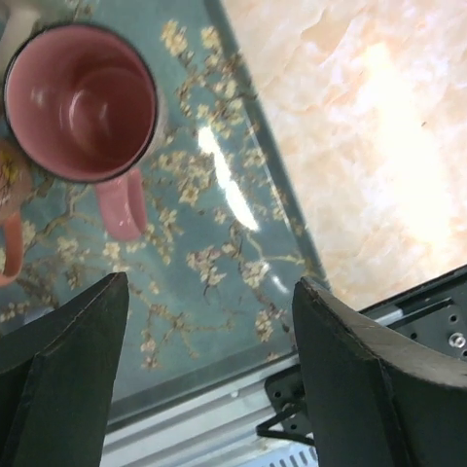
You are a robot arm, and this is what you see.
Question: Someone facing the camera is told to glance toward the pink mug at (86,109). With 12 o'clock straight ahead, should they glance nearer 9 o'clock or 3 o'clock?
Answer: 3 o'clock

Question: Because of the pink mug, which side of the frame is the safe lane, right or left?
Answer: right

